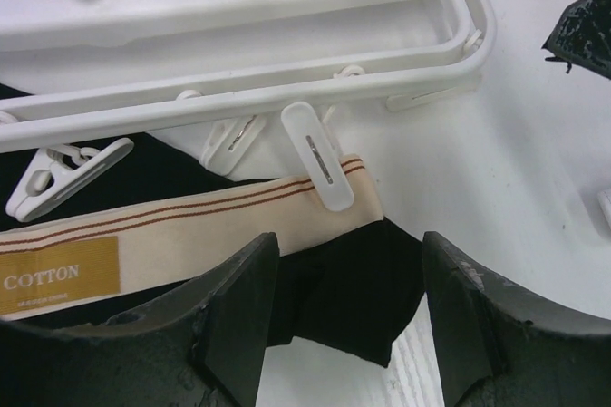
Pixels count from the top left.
Q: real length of the white clip at x=302, y=123 in centimeters?
A: It's about 5.4 centimeters long.
Q: For a two-finger grasp, how wide is the white clip at x=302, y=123 in centimeters?
A: The white clip at x=302, y=123: about 1.4 centimeters.
Q: Depth to the white clip at x=302, y=123, please. Measure in centimeters.
A: I'd say 16.8 centimeters.
